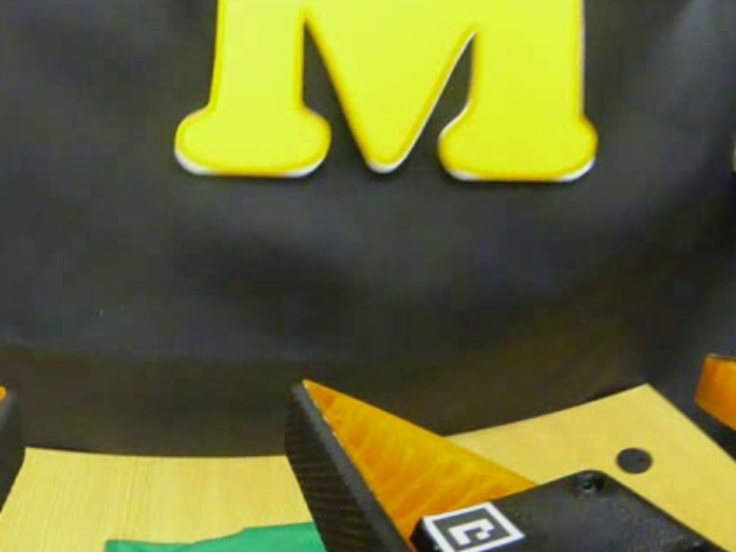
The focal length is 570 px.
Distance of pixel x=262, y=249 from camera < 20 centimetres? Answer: no
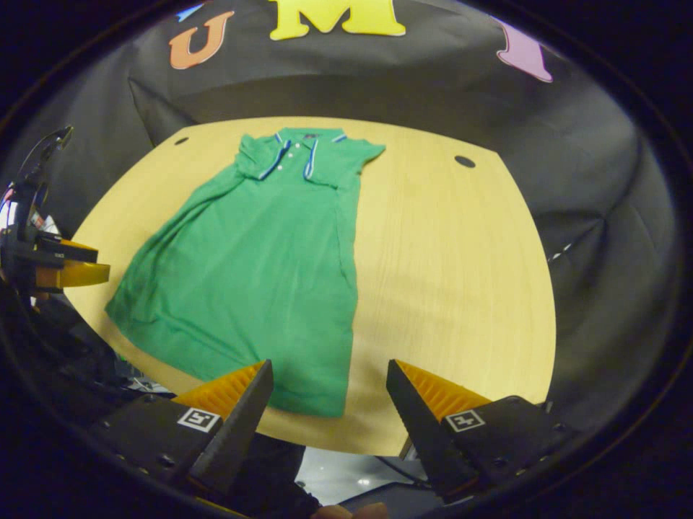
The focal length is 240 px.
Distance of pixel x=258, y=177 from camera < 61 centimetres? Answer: yes
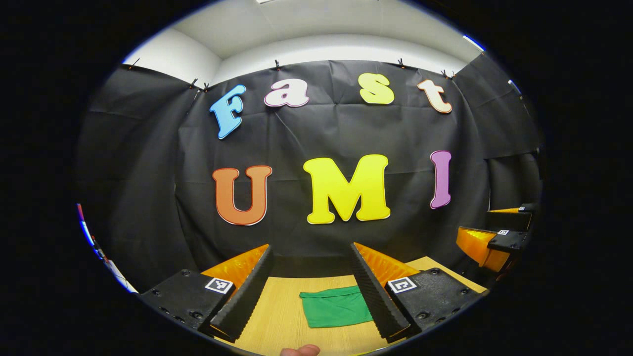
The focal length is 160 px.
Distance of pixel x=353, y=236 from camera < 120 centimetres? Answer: yes
